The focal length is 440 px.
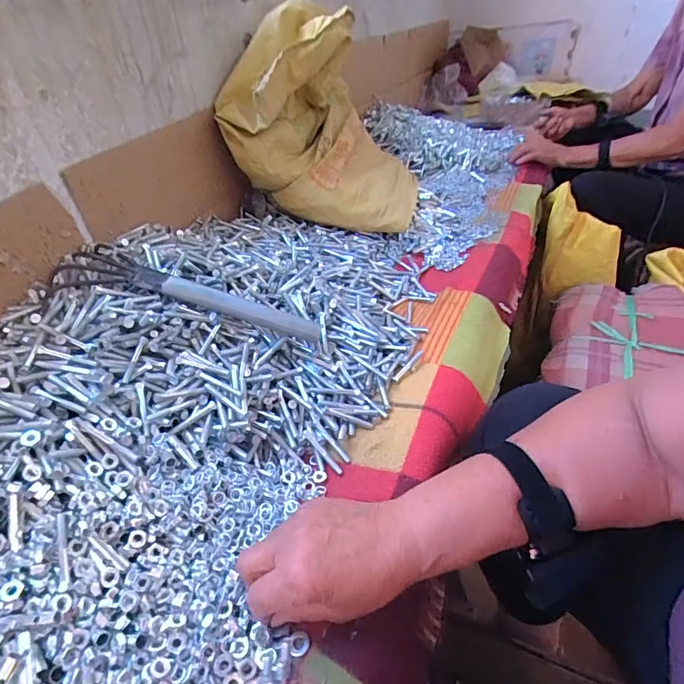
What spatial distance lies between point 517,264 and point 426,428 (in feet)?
1.53

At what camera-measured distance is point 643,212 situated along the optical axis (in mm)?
1223

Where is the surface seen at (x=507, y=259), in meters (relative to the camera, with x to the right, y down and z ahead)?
(0.292, -0.146, 0.789)

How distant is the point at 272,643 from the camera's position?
316 mm

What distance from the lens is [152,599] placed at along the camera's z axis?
12.79 inches

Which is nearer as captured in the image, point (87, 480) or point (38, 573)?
point (38, 573)

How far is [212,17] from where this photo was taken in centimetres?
75.4

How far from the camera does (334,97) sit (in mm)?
990

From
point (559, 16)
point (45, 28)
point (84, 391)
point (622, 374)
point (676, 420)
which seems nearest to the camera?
point (676, 420)

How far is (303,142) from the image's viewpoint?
83.8cm

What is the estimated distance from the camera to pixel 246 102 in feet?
2.40

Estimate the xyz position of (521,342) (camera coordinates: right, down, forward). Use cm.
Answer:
(45.9, 0.3, 114.1)

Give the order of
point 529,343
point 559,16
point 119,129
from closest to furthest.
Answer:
point 119,129 → point 529,343 → point 559,16

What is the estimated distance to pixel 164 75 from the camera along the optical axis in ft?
2.18

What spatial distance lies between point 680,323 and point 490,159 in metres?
0.60

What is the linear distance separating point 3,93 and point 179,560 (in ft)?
1.67

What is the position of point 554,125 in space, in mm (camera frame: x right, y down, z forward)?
(564, -576, 1204)

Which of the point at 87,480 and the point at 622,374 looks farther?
the point at 622,374

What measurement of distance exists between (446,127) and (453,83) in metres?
0.65

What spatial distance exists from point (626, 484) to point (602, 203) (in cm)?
107.8

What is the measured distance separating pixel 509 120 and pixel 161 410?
151.7 centimetres

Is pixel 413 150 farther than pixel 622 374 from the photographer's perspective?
Yes
